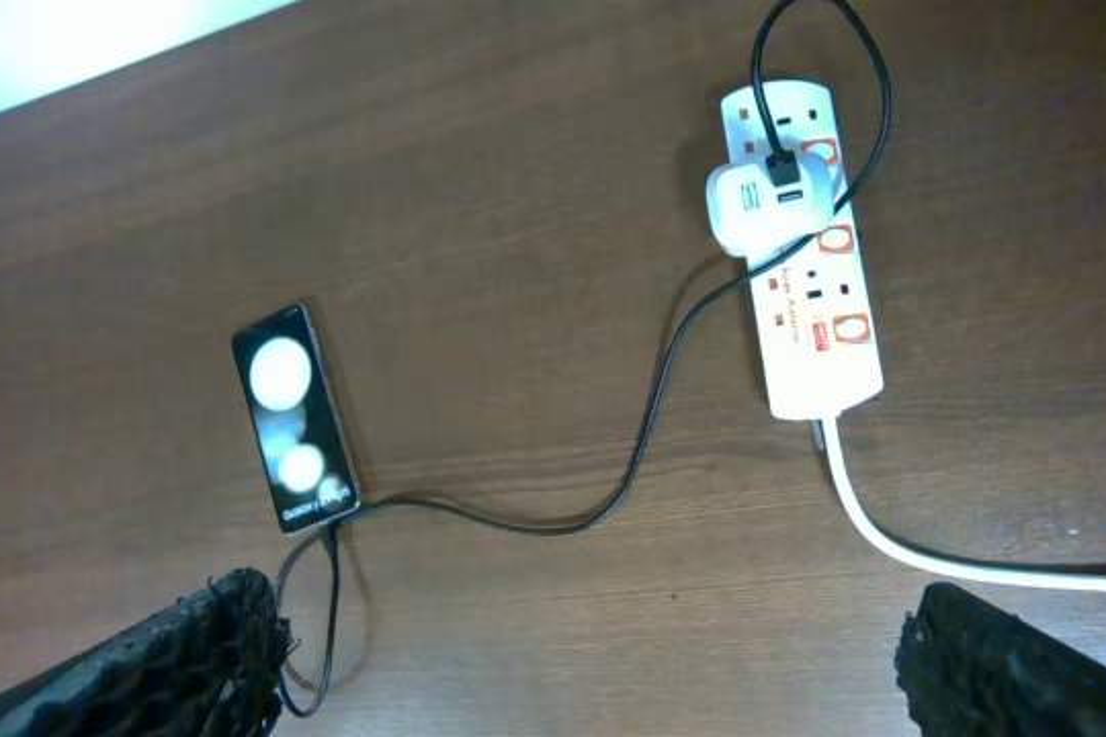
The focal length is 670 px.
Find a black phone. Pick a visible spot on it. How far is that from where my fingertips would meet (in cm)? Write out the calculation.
Where the fingertips would meet: at (598, 610), depth ≈ 9.5 cm
Black phone: at (275, 347), depth ≈ 50.7 cm
Forward = object depth - fingertip depth = 50.7 - 9.5 = 41.2 cm
Right of the fingertips ≈ -24.8 cm
Down from the fingertips ≈ -5.0 cm
Distance = sqrt(forward^2 + right^2 + down^2) = sqrt(41.2^2 + (-24.8)^2 + (-5.0)^2) = 48.3 cm
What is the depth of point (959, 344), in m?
0.395
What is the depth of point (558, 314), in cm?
46.1
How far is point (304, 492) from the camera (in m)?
0.488
